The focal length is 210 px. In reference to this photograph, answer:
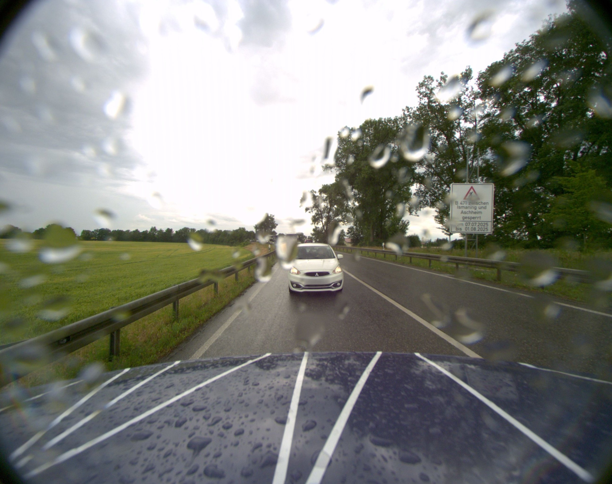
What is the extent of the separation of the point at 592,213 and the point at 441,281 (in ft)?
36.7

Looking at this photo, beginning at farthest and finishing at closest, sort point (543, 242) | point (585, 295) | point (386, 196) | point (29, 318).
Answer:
point (386, 196) > point (543, 242) > point (29, 318) > point (585, 295)

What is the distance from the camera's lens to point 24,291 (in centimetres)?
1084

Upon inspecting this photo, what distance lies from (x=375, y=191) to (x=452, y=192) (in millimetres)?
32532

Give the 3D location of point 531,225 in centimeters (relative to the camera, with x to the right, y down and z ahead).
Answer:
(3031, -260, 2901)

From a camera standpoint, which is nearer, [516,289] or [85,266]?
[516,289]

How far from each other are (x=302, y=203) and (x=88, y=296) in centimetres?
7206

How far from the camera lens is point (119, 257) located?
113 ft

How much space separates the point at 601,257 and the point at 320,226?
2678 inches

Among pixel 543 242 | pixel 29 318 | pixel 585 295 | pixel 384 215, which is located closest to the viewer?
pixel 585 295

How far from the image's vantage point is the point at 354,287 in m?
7.54

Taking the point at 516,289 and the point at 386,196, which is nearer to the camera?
the point at 516,289

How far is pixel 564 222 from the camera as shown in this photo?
12507 mm

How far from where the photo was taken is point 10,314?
769 centimetres

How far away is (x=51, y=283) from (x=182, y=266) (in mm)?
10560

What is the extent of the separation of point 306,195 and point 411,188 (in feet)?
110

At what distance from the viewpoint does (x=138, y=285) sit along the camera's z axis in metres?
12.2

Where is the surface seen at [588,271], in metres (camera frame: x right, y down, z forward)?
(12.99, 1.27, 9.92)

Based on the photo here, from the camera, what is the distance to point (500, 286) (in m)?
7.01

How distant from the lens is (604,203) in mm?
11253

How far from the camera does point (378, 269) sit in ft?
39.3

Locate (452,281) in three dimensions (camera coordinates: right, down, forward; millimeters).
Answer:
(5592, 1417, 8245)

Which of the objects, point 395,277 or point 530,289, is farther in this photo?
point 395,277
